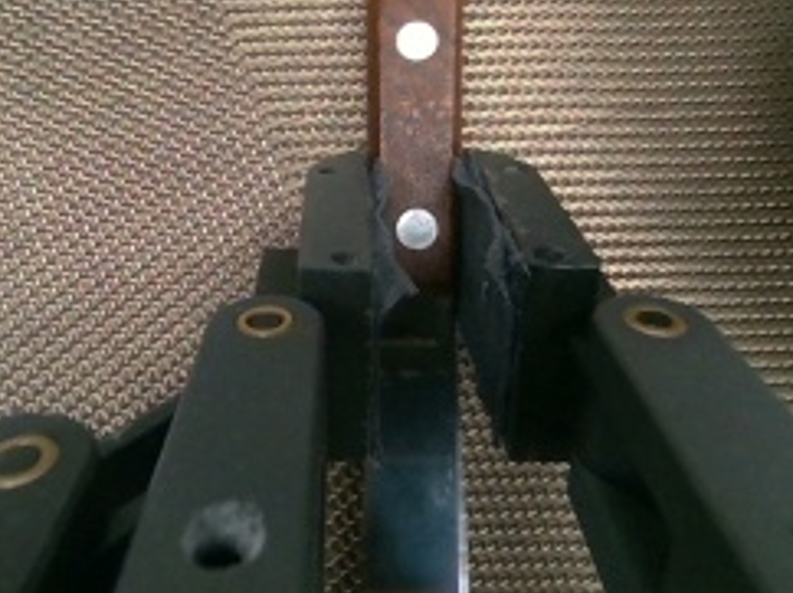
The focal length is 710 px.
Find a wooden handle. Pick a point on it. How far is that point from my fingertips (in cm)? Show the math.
Where the fingertips would meet: pixel (406, 215), depth ≈ 11.2 cm
Wooden handle: pixel (414, 86), depth ≈ 9.5 cm
Forward = object depth - fingertip depth = 9.5 - 11.2 = -1.7 cm
Right of the fingertips ≈ 0.0 cm
Down from the fingertips ≈ -1.8 cm
Straight-line distance = √(forward² + right² + down²) = √((-1.7)² + 0.0² + (-1.8)²) = 2.5 cm
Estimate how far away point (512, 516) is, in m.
0.100
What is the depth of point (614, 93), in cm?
11.5
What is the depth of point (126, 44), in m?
0.117
